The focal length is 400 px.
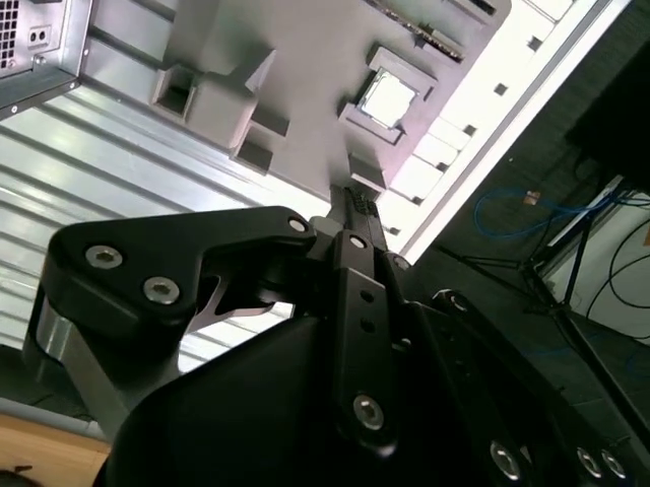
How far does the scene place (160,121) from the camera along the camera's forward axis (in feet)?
1.154

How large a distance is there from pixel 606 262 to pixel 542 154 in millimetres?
429

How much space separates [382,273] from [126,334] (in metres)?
0.075

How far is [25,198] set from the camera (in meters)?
0.394

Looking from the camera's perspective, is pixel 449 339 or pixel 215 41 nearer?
pixel 449 339

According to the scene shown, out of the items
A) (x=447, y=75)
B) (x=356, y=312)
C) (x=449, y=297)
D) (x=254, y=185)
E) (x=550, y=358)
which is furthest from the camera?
(x=550, y=358)

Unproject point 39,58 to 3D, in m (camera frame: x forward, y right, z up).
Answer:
(0.286, -0.205, 0.132)

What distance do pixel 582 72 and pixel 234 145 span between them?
4.122 feet

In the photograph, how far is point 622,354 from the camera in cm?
174.3

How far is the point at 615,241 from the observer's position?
4.179ft

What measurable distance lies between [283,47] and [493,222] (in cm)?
124.7

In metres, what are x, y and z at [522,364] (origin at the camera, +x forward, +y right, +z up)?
(0.105, 0.052, -0.033)

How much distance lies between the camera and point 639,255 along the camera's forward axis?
1.302 metres

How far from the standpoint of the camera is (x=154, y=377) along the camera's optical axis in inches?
2.86

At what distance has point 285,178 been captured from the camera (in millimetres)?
382

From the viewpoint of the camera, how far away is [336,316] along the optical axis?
0.086m

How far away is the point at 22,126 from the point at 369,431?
423 millimetres

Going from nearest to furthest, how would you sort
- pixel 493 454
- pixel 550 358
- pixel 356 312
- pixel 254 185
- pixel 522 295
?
pixel 493 454 < pixel 356 312 < pixel 254 185 < pixel 522 295 < pixel 550 358

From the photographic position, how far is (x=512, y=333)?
1.636 meters

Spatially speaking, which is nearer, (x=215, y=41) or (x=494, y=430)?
(x=494, y=430)

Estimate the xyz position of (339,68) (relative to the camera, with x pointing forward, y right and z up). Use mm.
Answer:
(320, 12, 138)

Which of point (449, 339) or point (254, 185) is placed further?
point (254, 185)

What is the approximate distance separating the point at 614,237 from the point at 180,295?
60.08 inches
